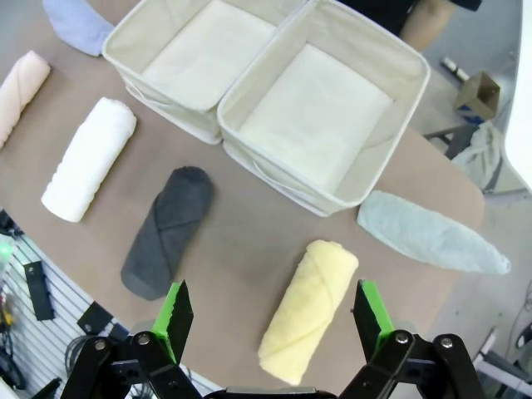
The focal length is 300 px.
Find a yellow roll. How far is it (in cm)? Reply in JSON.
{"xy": [308, 308], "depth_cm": 41.7}
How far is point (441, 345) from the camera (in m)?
0.09
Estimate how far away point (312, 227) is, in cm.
49.9
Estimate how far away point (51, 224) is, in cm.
47.1
